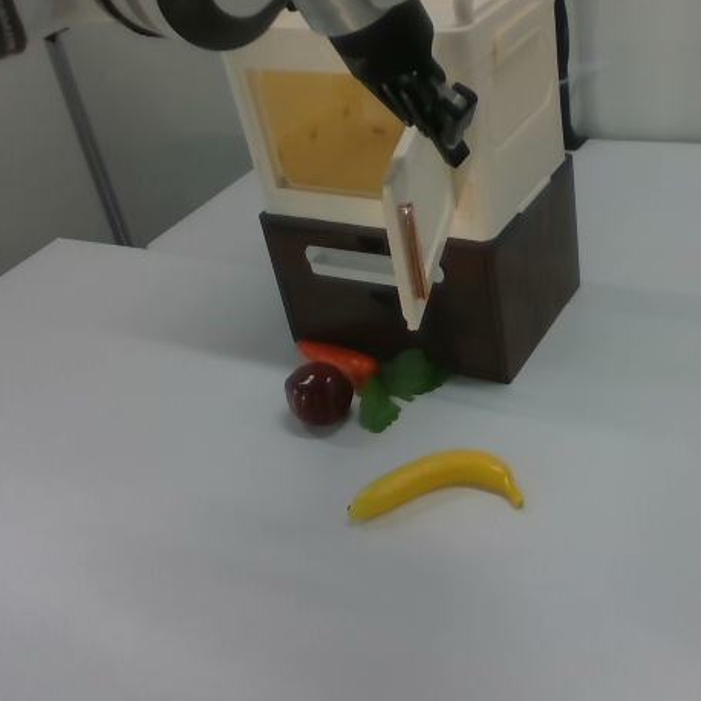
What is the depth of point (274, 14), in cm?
59.8
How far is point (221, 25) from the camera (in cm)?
57.6
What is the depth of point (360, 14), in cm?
65.9
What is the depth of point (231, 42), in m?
0.59
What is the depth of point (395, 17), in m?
0.68
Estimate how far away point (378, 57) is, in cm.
69.6
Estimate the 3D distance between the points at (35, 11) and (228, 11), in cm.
14.0
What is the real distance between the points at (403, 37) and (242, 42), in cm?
13.8
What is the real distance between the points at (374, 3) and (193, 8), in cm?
14.2
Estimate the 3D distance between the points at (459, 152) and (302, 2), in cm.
20.4
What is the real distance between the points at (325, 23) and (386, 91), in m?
0.10
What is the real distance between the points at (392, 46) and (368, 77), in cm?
3.5
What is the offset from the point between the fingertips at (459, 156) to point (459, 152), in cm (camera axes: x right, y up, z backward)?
0.0, 0.0, 2.2
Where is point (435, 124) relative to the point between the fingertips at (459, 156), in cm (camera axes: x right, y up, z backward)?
-2.1, 1.6, 5.6
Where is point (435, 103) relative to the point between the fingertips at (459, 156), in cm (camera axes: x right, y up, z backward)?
-2.0, 2.7, 8.5
